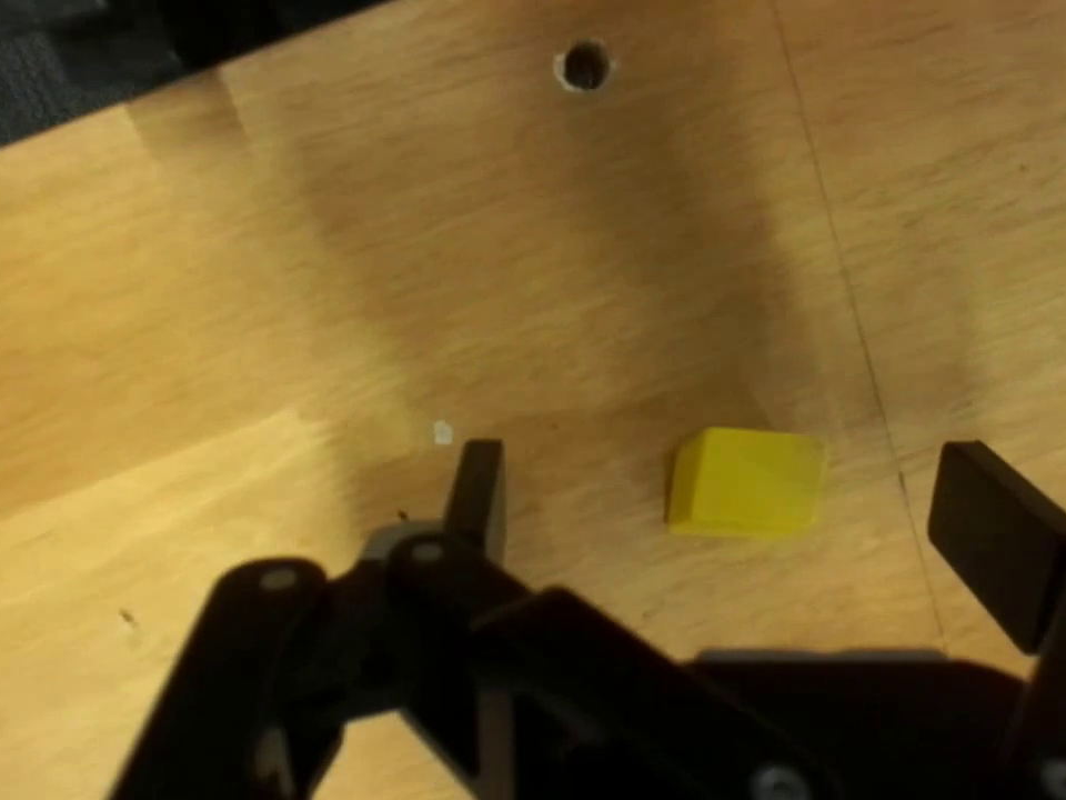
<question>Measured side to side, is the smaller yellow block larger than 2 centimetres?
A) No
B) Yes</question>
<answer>B)</answer>
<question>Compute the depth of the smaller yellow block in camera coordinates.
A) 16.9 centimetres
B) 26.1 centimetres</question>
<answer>A)</answer>
